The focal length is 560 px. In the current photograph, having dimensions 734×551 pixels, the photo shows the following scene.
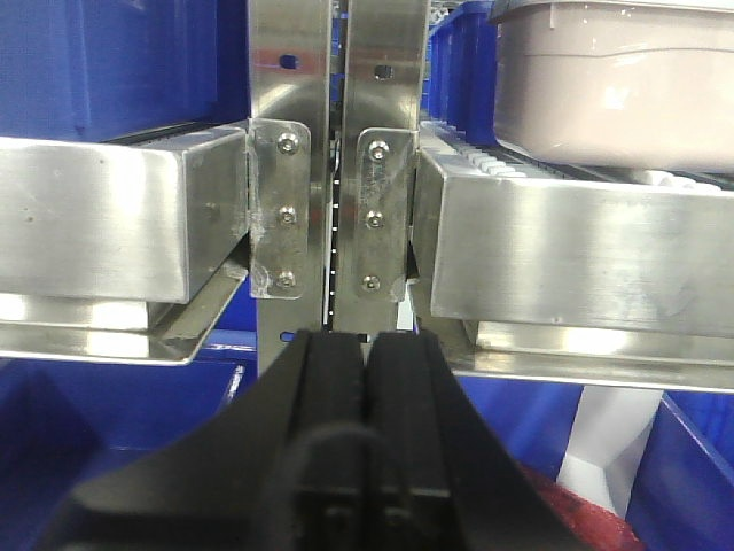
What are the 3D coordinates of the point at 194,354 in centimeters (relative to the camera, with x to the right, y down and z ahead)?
(-7.5, 4.8, 26.4)

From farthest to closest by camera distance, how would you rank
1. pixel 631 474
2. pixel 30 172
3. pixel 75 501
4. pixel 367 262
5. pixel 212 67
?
1. pixel 631 474
2. pixel 212 67
3. pixel 367 262
4. pixel 30 172
5. pixel 75 501

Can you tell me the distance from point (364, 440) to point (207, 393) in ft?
2.623

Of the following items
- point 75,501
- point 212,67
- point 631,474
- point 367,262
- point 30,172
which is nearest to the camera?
point 75,501

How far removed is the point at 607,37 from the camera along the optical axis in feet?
1.488

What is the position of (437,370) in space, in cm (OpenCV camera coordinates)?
(1.4, 2.0, 9.7)

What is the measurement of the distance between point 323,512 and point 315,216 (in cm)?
30.8

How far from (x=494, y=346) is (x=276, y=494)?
0.235 m

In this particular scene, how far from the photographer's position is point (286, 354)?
4.02 inches

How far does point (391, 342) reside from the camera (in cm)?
10.6

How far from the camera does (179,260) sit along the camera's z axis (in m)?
0.238

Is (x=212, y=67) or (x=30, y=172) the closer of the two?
(x=30, y=172)

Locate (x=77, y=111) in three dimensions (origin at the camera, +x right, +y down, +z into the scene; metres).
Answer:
(-0.153, -0.077, 0.312)

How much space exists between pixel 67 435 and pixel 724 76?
93.6 centimetres

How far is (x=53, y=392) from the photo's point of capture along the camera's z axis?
84.4 cm

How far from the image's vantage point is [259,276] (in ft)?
1.259

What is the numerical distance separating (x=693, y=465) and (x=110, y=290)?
828 millimetres

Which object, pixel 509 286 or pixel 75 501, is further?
pixel 509 286

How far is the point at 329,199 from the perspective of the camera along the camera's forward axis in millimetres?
376

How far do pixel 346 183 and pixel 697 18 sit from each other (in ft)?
1.022

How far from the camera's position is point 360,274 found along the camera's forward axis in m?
0.401

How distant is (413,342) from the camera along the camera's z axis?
0.349 ft
